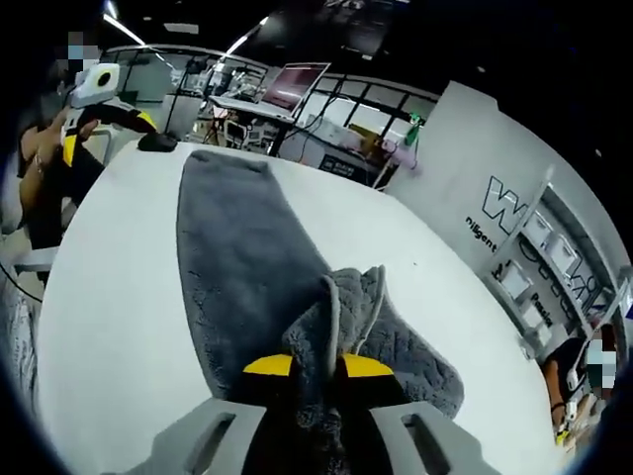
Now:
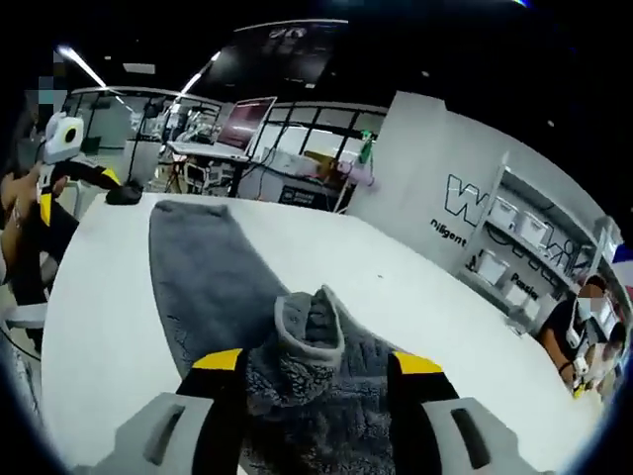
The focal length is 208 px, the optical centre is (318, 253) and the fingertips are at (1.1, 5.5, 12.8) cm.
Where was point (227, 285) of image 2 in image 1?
[259, 244]
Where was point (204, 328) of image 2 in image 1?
[226, 287]
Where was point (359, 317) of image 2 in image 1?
[396, 303]
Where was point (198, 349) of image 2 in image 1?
[216, 313]
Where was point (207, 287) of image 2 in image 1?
[236, 242]
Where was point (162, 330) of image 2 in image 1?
[180, 285]
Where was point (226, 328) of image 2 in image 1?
[251, 290]
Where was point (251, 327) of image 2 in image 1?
[283, 297]
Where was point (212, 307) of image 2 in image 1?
[240, 265]
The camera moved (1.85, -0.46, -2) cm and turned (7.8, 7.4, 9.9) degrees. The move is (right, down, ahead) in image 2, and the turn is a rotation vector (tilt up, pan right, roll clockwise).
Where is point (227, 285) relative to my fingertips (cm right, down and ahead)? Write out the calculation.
Same point in image 1: (259, 244)
Lens distortion: small
Corrected for the turn = (259, 244) rotated by (-7.8, -7.4, -9.9) degrees = (230, 286)
Parallax in x = 230 − 227 = 3 px, too small to triangulate
Depth ≈ 22.2 cm
Right of the camera ≈ -10.4 cm
Down from the camera ≈ 3.6 cm
From the fingertips = (right, down, depth) − fingertips = (-10.4, 3.6, 22.2) − (1.1, 5.5, 12.8) = (-11.5, -1.9, 9.4) cm
Between the fingers? no
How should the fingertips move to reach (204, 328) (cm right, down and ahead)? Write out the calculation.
Same point in image 1: (226, 287)
Lens distortion: too large to triangulate
Depth ≈ 15.8 cm
Right of the camera ≈ -10.2 cm
Down from the camera ≈ 6.6 cm
From the fingertips = (right, down, depth) − fingertips = (-10.2, 6.6, 15.8) − (1.1, 5.5, 12.8) = (-11.3, 1.1, 3.0) cm
Between the fingers? no
